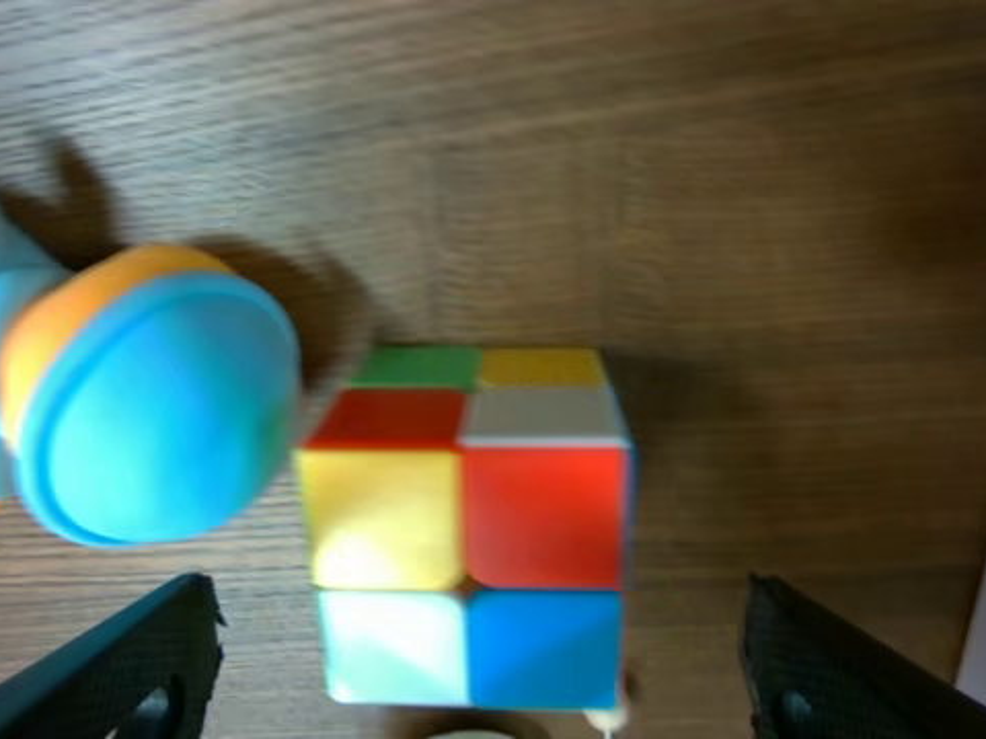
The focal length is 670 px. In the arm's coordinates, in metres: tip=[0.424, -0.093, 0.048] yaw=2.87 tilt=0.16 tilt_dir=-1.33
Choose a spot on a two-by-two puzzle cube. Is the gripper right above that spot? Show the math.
Two-by-two puzzle cube: pixel (467, 460)
Where the gripper would land: (482, 572)
Offset right in the picture ~ -0.002 m
Offset up in the picture ~ 0.019 m
Picture right, in the arm's axes = (cos(yaw), sin(yaw)) = (cos(2.87), sin(2.87)) = (-0.963, 0.268)
Picture up, in the arm's axes = (-sin(yaw), cos(yaw)) = (-0.268, -0.963)
Move = offset right * picture right + offset up * picture up = -0.002 * (-0.963, 0.268) + 0.019 * (-0.268, -0.963) = (-0.003, -0.019) m
Goal = tip + move = (0.424, -0.093) + (-0.003, -0.019) = (0.421, -0.112) m
Length of the move = sqrt((-0.003)**2 + (-0.019)**2) = 0.019 m
Lined up (within 0.02 m)? 0.019 < 0.02, so yes
